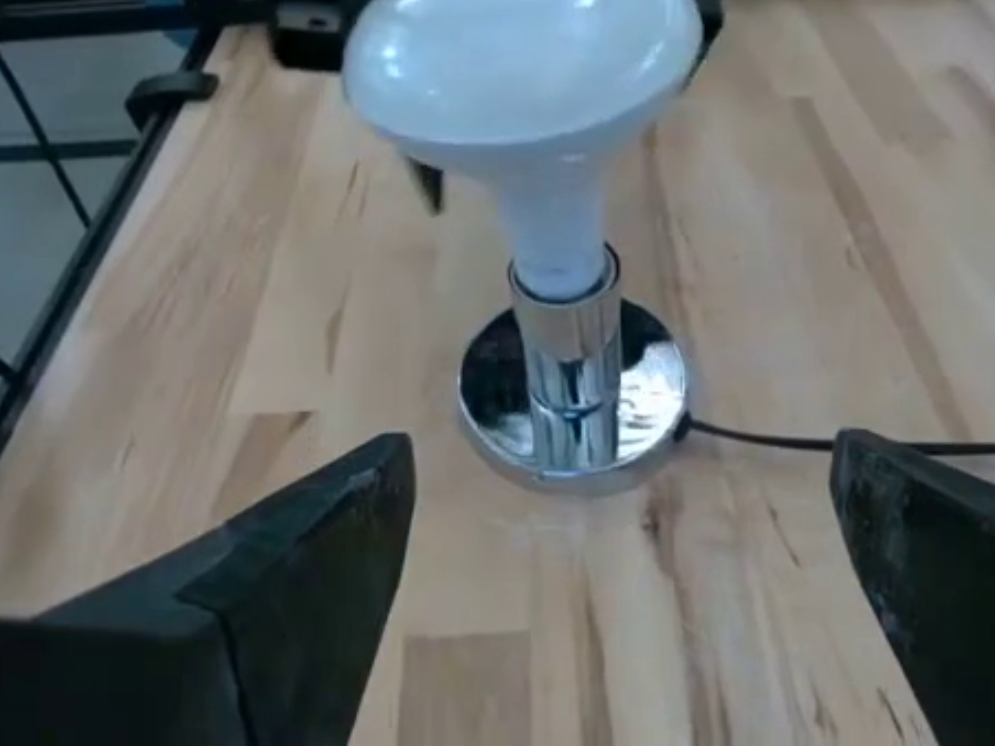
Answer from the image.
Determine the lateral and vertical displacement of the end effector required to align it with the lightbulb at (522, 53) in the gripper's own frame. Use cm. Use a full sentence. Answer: Lining the jaws up with the lightbulb at (522, 53) requires a translation of 2.0cm left and 6.2cm up.
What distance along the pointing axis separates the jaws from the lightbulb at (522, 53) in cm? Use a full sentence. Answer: The lightbulb at (522, 53) lies ahead of the gripper tips, along the gripper axis, by 8.3cm.
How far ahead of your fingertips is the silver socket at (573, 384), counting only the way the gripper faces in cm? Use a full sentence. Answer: The gripper's remaining advance to be level with the silver socket at (573, 384) is 14.1cm.
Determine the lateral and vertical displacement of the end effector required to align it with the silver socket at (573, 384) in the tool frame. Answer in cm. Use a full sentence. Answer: To center the silver socket at (573, 384) on the tool axis, the gripper moves 0.7cm left and 4.8cm down.
